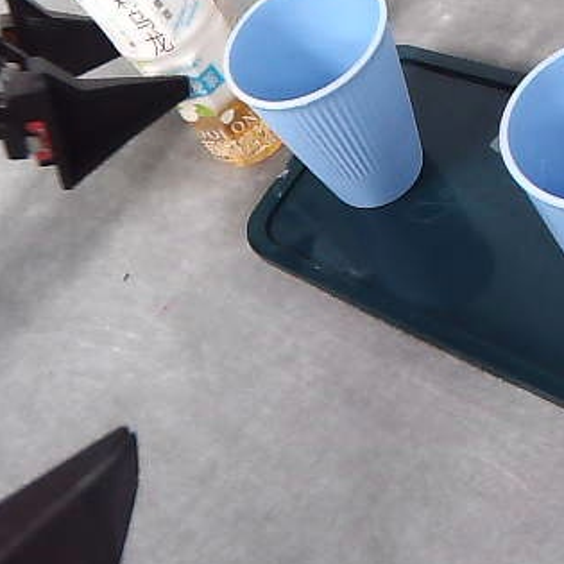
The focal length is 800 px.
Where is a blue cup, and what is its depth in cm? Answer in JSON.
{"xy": [312, 54], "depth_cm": 42.2}
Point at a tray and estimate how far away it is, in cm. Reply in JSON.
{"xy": [455, 264], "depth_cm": 41.4}
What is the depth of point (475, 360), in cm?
38.3
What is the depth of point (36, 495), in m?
0.098
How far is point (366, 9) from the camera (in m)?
0.389
